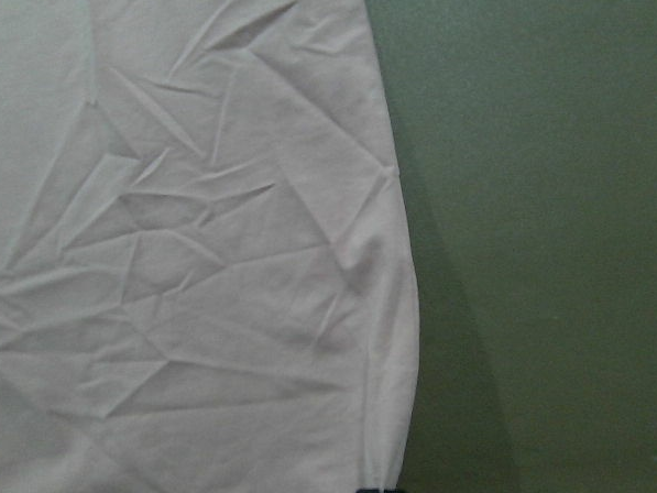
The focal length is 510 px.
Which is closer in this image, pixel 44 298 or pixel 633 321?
pixel 633 321

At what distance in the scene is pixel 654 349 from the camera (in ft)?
0.58

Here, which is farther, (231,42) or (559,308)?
(231,42)

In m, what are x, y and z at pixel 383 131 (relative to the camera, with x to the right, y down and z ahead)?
(0.021, -0.044, 0.195)

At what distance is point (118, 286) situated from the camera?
0.20 m

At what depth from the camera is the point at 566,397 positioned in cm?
17.9

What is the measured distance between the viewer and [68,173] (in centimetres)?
20.5

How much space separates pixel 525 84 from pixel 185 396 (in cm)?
17.4

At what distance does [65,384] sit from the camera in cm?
19.6

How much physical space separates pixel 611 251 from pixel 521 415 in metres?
0.07

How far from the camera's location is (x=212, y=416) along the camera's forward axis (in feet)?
0.62

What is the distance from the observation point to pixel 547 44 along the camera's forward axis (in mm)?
193

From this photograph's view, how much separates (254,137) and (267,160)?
0.01m

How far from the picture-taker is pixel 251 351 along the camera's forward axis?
19.1 cm

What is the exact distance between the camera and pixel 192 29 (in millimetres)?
206

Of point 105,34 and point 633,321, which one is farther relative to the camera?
point 105,34

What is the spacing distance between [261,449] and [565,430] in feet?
0.36

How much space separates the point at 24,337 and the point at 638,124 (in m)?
0.25

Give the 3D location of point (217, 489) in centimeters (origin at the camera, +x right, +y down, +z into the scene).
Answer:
(-4.1, 8.9, 18.7)

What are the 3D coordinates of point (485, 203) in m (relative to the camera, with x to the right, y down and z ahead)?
(0.059, -0.016, 0.189)

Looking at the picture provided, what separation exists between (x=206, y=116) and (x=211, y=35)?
3.3 centimetres
